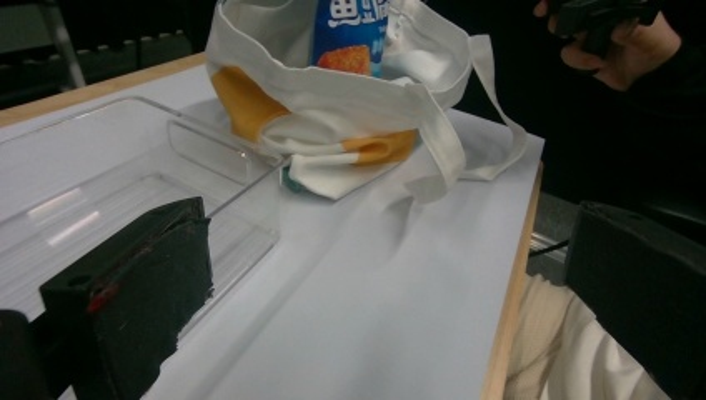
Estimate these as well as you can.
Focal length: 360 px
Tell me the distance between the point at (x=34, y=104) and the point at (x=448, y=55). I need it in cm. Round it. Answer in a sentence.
The distance separating the point at (x=34, y=104) and the point at (x=448, y=55) is roughly 52 cm.
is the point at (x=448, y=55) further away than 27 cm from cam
yes
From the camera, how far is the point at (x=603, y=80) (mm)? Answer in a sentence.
From the lens, the point at (x=603, y=80) is about 388 mm away.
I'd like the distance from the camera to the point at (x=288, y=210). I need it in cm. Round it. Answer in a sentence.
The range from the camera to the point at (x=288, y=210) is 33 cm.
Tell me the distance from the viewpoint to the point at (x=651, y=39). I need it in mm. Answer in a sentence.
Relative to the camera, the point at (x=651, y=39) sits at a depth of 317 mm.
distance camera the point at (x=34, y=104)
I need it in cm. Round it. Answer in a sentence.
The point at (x=34, y=104) has a depth from the camera of 44 cm.
